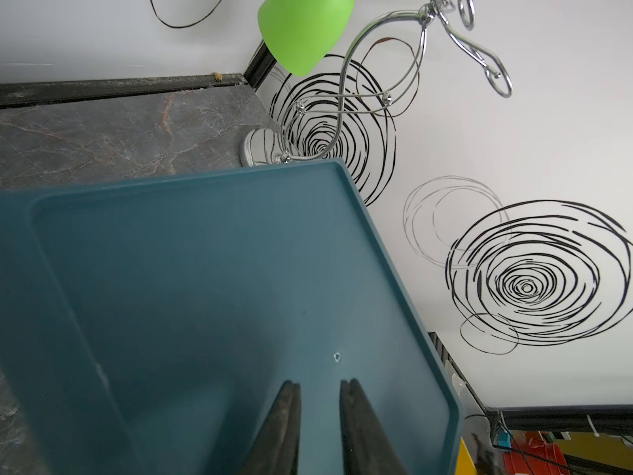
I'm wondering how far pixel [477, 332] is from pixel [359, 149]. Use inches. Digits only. 19.7
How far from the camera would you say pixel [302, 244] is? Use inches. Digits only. 5.6
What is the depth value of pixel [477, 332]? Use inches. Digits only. 25.2
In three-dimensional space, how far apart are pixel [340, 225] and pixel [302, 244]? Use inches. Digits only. 1.6
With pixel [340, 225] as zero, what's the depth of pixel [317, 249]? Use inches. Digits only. -1.0
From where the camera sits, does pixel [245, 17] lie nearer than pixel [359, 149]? yep
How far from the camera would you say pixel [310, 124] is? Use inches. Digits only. 23.8
